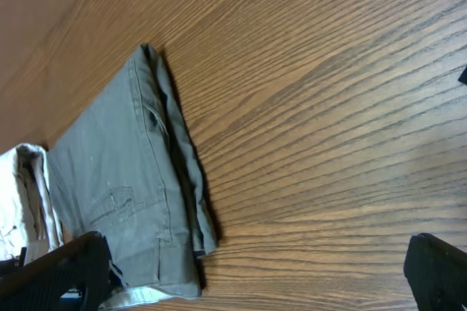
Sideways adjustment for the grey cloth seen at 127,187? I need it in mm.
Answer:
For the grey cloth seen at 127,187: 167 millimeters to the left.
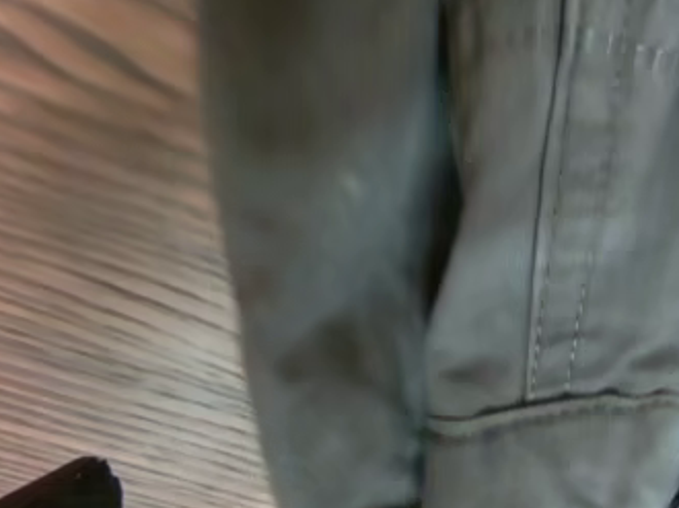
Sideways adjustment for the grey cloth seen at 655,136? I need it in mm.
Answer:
For the grey cloth seen at 655,136: 41 millimeters to the right.
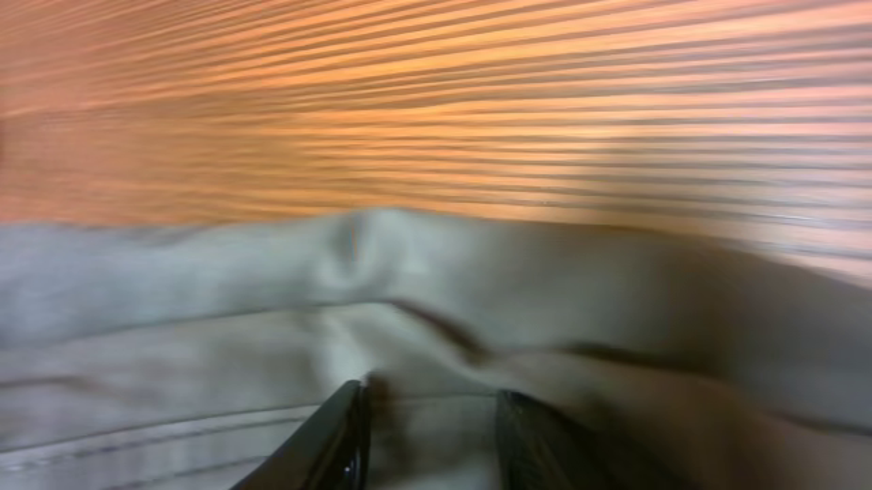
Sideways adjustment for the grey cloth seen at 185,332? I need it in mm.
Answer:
For the grey cloth seen at 185,332: 81 millimeters to the left.
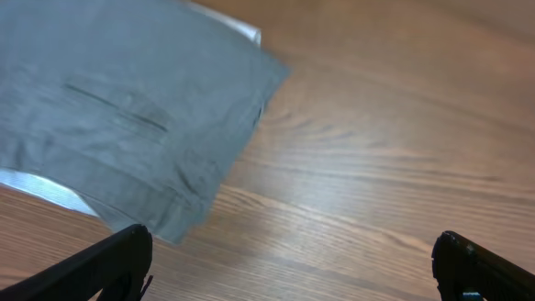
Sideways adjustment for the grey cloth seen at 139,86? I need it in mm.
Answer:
For the grey cloth seen at 139,86: 180 millimeters to the left.
